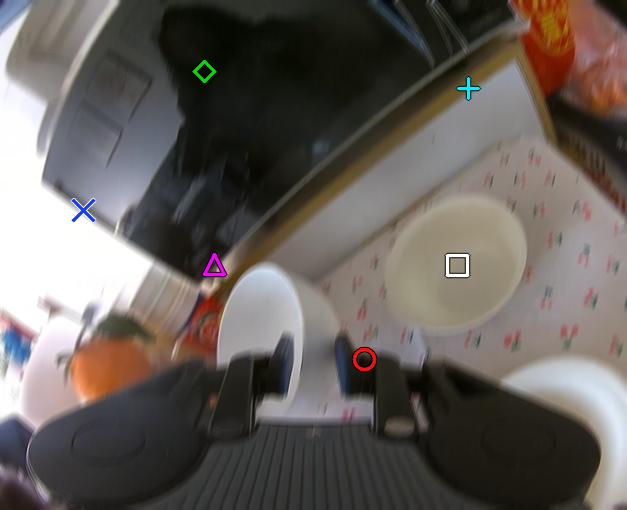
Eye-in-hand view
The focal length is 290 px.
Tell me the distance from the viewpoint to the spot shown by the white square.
~0.238 metres
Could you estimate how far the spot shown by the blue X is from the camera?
~0.240 metres
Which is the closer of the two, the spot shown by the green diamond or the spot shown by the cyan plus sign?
the spot shown by the green diamond
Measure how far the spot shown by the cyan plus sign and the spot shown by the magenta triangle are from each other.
~0.333 metres
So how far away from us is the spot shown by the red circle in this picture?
~0.100 metres
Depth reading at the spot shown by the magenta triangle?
~0.309 metres
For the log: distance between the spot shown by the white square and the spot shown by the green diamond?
~0.270 metres
